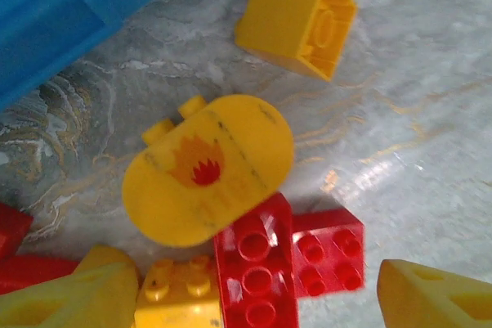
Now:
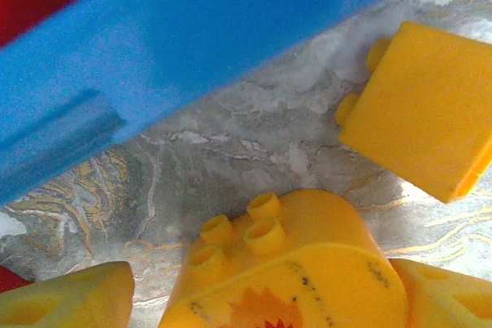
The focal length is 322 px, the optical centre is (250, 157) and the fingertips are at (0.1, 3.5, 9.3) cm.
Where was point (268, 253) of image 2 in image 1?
[193, 112]
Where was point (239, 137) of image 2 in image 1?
[171, 60]
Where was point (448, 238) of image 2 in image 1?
[332, 122]
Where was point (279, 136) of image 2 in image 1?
[200, 57]
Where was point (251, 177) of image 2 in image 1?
[184, 91]
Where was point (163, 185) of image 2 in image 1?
[118, 105]
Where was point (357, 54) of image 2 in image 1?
out of view
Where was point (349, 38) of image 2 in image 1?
out of view
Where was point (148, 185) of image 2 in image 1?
[107, 106]
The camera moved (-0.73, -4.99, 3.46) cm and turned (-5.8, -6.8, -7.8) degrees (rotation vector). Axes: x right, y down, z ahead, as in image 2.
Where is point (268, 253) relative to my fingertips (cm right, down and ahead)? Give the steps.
Same point in image 1: (193, 112)
Lens distortion: small
With the camera's turn undone = (193, 112) rotated by (5.8, 6.8, 7.8) degrees = (240, 74)
Shift in y = 74 − 253 = -179 px
Pixels from centre = 74 − 157 = -83 px
Depth = (focal length × move down − pixels from centre × move ahead) / shift = (322 × (-4.99) − (-83) × 3.46) / (-179) = (-1606.78 − (-287.18)) / (-179) = -1319.6 / (-179) = 7.4 cm
Right of the camera = (x − centre x) × depth / focal length = (268 − 250) × 7.4 / 322 = 0.4 cm
Down from the camera = (y − centre y) × depth / focal length = (253 − 157) × 7.4 / 322 = 2.2 cm
From the fingertips = (right, down, depth) − fingertips = (0.4, 2.2, 7.4) − (0.1, 3.5, 9.3) = (0.3, -1.3, -1.9) cm
Is that point where the fingertips would close? no
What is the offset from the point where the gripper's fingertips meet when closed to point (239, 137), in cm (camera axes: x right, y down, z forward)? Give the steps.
Same point in image 1: (171, 60)
Lens distortion: small
With the camera's turn undone = (171, 60) rotated by (5.8, 6.8, 7.8) degrees = (225, 18)
Shift in y = 18 − 137 = -119 px
Pixels from centre = 18 − 157 = -139 px
Depth = (focal length × move down − pixels from centre × move ahead) / shift = (322 × (-4.99) − (-139) × 3.46) / (-119) = (-1606.78 − (-480.94)) / (-119) = -1125.84 / (-119) = 9.5 cm
Right of the camera = (x − centre x) × depth / focal length = (239 − 250) × 9.5 / 322 = -0.3 cm
Down from the camera = (y − centre y) × depth / focal length = (137 − 157) × 9.5 / 322 = -0.6 cm
From the fingertips = (right, down, depth) − fingertips = (-0.3, -0.6, 9.5) − (0.1, 3.5, 9.3) = (-0.4, -4.1, 0.2) cm
Is that point where the fingertips would close? no
